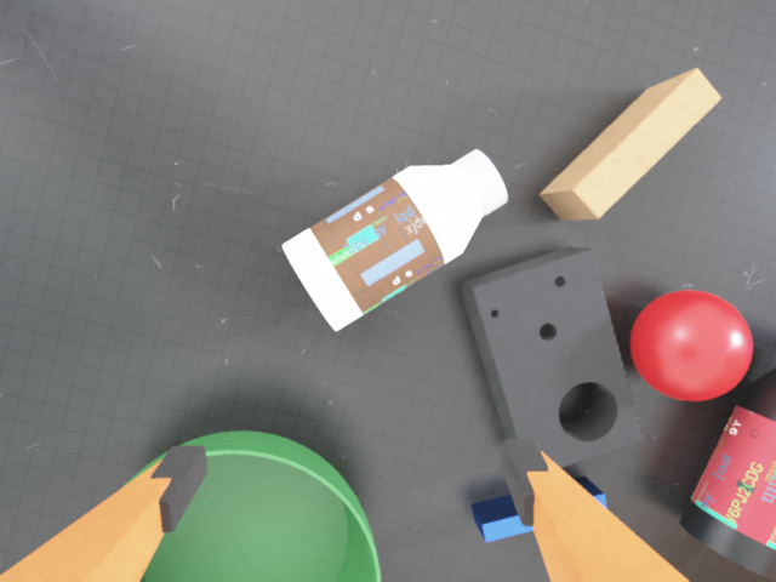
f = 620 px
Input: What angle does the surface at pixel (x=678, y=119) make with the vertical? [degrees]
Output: 90 deg
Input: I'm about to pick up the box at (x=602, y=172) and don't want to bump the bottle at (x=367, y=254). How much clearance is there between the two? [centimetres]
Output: 2.6 cm
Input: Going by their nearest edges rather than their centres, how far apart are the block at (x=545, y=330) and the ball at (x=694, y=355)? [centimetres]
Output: 0.8 cm
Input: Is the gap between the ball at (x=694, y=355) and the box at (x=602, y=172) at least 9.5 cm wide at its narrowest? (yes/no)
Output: no
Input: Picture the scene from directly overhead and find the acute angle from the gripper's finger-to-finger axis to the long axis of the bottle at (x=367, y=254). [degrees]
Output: 30 deg
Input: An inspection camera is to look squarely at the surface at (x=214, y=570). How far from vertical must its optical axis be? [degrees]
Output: 0 deg
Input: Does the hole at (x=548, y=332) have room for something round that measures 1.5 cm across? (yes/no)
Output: no
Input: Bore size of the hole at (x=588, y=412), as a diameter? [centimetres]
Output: 3.1 cm
